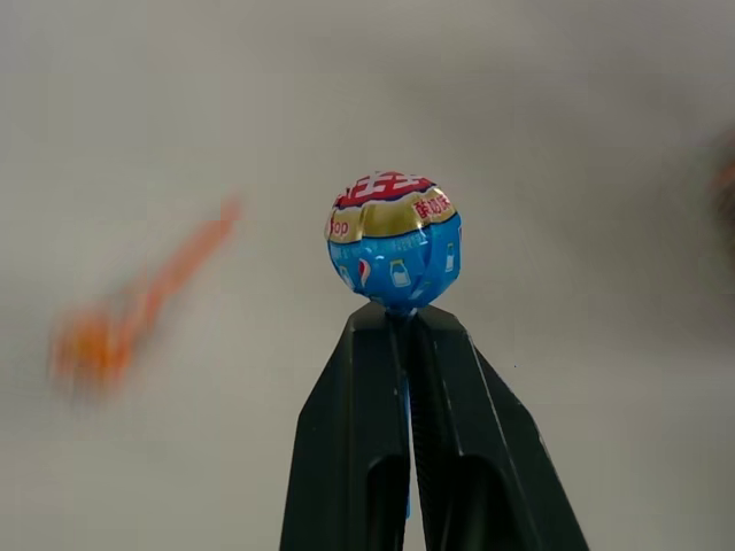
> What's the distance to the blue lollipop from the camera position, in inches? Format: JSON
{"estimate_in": 3.2}
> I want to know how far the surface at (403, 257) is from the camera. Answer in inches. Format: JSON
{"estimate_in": 3.2}
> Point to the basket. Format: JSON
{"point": null}
